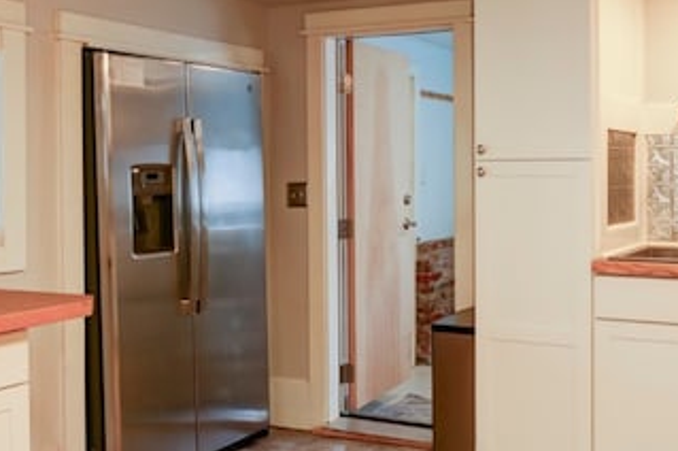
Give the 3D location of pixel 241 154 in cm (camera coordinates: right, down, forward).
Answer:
(-43, -32, 396)

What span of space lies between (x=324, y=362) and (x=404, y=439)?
54 cm

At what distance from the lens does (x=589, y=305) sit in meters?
2.92

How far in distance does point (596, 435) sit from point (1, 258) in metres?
2.14

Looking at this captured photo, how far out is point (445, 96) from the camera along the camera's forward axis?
19.1 feet

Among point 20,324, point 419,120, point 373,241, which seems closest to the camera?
point 20,324

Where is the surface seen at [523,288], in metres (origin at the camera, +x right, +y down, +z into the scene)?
(0.67, 0.23, 3.06)

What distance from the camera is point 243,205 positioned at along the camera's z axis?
3.98 m

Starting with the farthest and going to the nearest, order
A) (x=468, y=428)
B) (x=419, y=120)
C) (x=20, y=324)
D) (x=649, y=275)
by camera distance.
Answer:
(x=419, y=120) > (x=468, y=428) > (x=649, y=275) > (x=20, y=324)

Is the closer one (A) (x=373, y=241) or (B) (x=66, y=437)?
(B) (x=66, y=437)

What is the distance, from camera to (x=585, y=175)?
290cm

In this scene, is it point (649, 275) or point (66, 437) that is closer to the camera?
point (649, 275)

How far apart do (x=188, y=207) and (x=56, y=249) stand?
55cm

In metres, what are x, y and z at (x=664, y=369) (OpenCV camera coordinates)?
(1.09, 0.48, 2.79)

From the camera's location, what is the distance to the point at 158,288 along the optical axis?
3.58 metres

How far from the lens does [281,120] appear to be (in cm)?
430

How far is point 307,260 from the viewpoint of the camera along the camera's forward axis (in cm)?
425

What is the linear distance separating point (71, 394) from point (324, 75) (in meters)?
1.79

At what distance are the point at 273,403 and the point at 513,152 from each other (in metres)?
1.99

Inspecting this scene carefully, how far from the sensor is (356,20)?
4.00 meters

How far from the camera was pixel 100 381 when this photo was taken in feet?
11.2

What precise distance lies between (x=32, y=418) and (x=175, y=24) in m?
1.68

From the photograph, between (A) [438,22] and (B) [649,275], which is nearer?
(B) [649,275]
